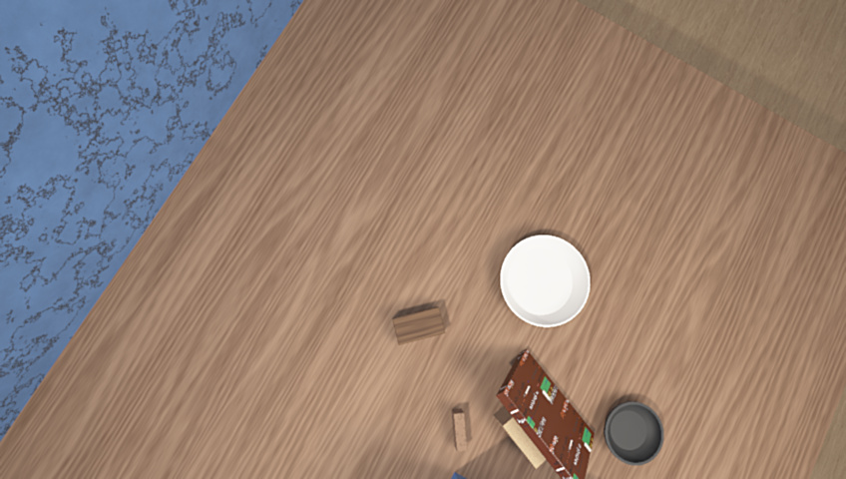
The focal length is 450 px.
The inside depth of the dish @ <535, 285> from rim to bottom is 1 inch.
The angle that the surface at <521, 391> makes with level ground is 49°.
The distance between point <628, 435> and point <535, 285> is 11 inches.
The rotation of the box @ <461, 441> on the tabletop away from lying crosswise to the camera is 85°.
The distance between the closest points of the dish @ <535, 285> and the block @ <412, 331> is 4 inches.
